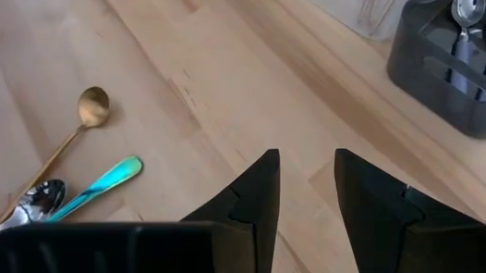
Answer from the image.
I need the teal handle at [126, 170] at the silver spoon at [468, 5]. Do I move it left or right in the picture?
Right
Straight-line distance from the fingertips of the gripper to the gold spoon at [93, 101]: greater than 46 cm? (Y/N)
N
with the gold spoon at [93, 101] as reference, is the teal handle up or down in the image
Down
